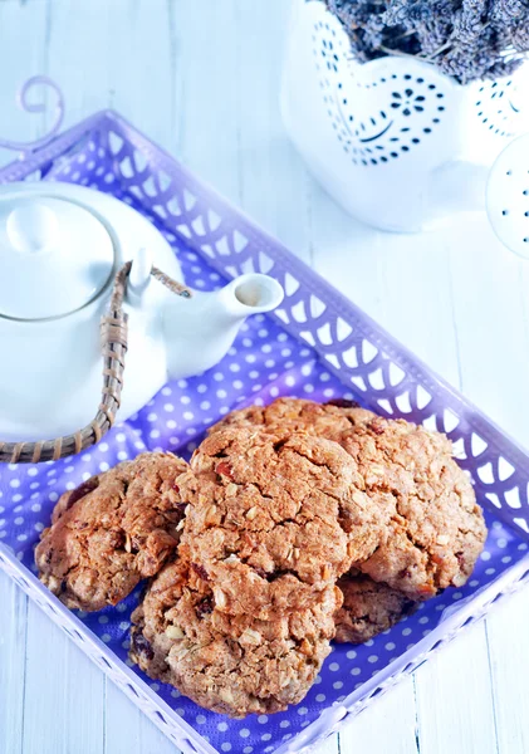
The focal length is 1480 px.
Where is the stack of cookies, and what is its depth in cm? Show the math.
Pixel: (267, 546)
Opposite edges: (59, 595), (474, 497)
Size in the image = √((474 − 59)² + (595 − 497)²) = 426 px
Real size ≈ 16.2 cm
Depth = focal length × real size ÷ size in the image = 1480 × 16.2 ÷ 426 = 56.3 cm
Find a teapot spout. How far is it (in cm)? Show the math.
Pixel: (212, 322)
Opposite edges: (166, 357), (272, 278)
Size in the image = √((272 − 166)² + (357 − 278)²) = 132 px
Real size ≈ 5.1 cm
Depth = focal length × real size ÷ size in the image = 1480 × 5.1 ÷ 132 = 57.2 cm
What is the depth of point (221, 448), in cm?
56.8
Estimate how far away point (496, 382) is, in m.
0.690
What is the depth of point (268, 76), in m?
0.768
